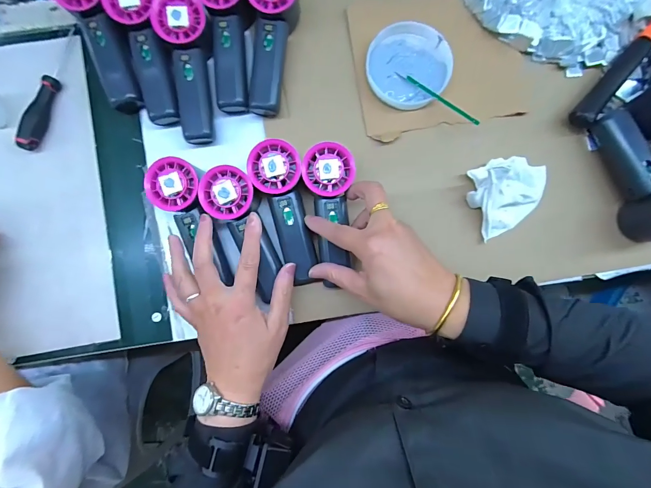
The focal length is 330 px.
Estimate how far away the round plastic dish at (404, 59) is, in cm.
39.8
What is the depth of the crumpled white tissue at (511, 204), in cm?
37.7
